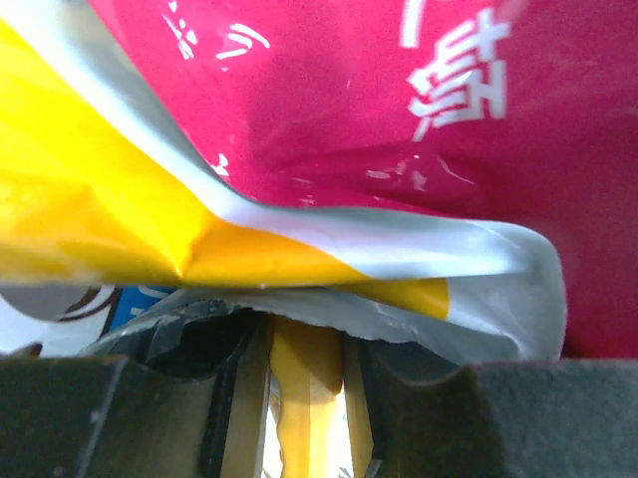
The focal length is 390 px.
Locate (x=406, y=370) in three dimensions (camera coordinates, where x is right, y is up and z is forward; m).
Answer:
(0.016, -0.022, 0.068)

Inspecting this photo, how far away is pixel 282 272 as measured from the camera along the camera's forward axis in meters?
0.083

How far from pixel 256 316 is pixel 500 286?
61 mm

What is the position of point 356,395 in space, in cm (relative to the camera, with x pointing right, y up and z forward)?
(1.1, -3.7, 9.3)

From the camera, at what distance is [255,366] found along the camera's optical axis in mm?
95

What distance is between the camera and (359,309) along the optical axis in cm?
8.8

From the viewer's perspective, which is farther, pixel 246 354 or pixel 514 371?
pixel 246 354

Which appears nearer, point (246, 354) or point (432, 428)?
point (432, 428)

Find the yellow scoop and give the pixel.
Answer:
(307,382)

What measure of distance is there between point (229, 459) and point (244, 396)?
0.042ft

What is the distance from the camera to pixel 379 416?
0.066 metres

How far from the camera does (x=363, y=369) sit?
84 mm

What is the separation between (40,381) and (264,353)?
82 mm

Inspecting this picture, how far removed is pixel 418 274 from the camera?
8.3 cm

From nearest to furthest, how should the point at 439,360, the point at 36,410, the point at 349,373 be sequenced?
the point at 36,410 < the point at 439,360 < the point at 349,373

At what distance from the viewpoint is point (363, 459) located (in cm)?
8.3

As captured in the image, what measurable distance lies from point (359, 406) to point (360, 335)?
16mm

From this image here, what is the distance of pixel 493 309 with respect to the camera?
0.089 meters
